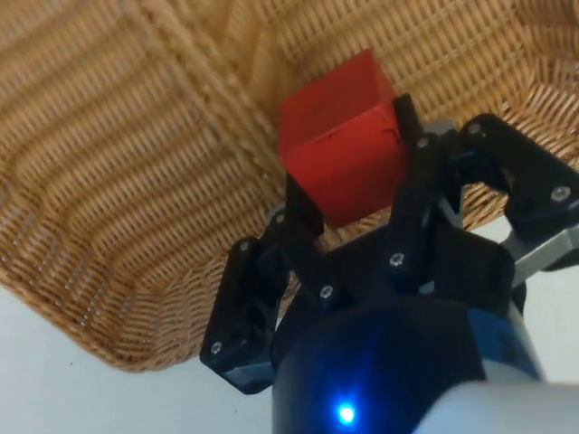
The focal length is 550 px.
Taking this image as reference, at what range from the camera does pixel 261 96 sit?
0.977 feet

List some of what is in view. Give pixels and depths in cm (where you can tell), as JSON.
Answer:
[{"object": "basket", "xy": [118, 181], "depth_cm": 38.1}, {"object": "red cube", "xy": [342, 152]}]

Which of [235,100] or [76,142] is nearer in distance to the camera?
[235,100]

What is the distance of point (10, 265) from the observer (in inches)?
14.23

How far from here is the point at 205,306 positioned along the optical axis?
0.417 m

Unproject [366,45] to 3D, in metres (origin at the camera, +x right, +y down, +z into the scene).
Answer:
(0.045, -0.108, 0.330)

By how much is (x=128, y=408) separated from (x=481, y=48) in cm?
45.8

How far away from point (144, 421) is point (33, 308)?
0.246 m

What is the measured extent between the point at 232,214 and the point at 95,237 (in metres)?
0.103

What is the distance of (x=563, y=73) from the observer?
0.334m

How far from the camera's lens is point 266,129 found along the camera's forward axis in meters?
0.300

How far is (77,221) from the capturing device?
0.401 metres

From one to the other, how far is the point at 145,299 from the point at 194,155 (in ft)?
0.441

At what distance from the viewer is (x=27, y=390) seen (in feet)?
1.736

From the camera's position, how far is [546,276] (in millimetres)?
471

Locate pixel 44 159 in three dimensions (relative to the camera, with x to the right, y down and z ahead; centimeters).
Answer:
(-16.4, -4.5, 36.9)

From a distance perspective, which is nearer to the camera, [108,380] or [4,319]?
[4,319]

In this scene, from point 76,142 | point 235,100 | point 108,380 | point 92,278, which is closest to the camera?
point 235,100
